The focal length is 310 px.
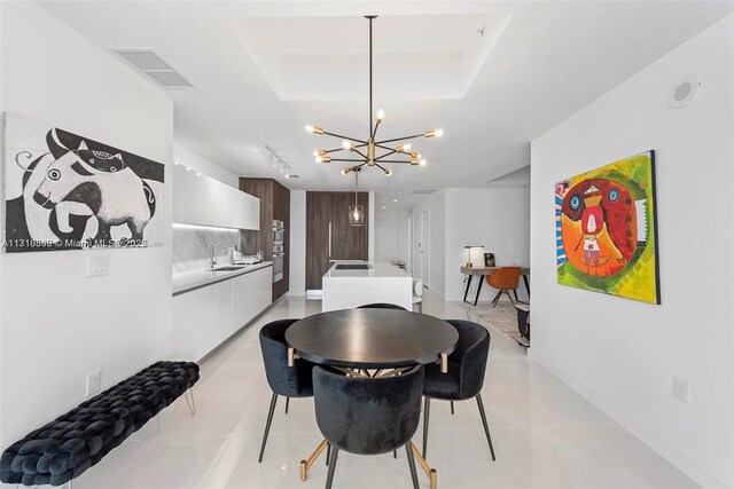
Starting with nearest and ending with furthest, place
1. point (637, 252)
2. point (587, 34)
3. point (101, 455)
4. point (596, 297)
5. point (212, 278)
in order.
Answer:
point (101, 455), point (587, 34), point (637, 252), point (596, 297), point (212, 278)

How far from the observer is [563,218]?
2.99m

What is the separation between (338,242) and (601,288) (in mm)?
5554

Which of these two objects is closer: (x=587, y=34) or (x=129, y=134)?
(x=587, y=34)

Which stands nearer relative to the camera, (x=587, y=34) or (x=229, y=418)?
(x=587, y=34)

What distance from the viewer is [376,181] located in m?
6.14

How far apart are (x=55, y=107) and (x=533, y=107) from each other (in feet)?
10.9

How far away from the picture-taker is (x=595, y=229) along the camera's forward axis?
2561 millimetres

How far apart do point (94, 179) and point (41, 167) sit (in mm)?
308

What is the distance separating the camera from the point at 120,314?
2.12 metres

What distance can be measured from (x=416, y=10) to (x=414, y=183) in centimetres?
489

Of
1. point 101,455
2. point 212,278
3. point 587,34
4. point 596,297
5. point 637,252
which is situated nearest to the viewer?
point 101,455

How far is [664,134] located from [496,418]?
7.51 ft

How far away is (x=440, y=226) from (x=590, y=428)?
17.8 ft

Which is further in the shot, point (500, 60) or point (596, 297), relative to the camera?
point (596, 297)

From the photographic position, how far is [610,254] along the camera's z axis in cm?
241

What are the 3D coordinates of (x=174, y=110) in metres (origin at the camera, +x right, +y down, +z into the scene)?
(-1.78, -1.25, 2.90)

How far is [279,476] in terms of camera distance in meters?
1.81

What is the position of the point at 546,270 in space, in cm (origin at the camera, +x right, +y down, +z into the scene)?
(190, 28, 331)

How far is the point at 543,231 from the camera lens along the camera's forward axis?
3391 millimetres

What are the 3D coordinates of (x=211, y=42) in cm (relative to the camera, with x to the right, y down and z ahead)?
(-95, -123, 191)

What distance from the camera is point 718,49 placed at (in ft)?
5.62

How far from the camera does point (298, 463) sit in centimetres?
193
